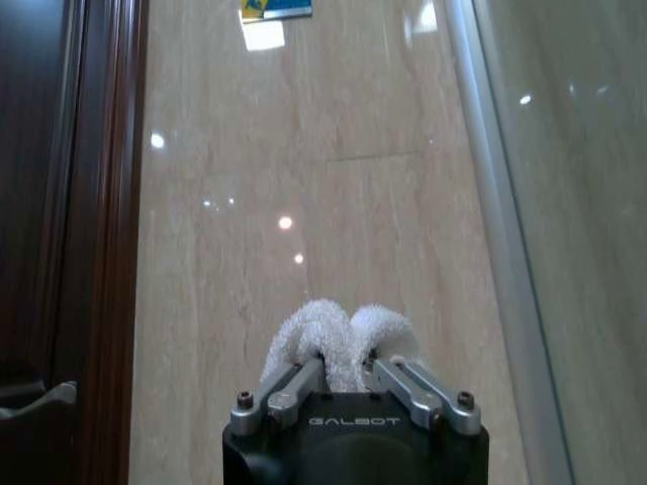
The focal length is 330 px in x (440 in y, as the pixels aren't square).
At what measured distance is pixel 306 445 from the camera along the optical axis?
115 mm

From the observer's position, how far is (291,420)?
12.5 cm

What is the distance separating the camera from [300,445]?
4.53 inches

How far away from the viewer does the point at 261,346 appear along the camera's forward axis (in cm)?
52.2

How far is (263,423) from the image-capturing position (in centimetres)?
12.6

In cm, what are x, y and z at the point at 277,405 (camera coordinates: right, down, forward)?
(-1.8, 4.5, 12.4)

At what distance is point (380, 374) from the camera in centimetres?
15.9

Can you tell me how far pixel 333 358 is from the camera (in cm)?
16.7

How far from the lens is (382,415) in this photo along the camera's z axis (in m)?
0.131

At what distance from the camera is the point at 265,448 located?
0.114 meters
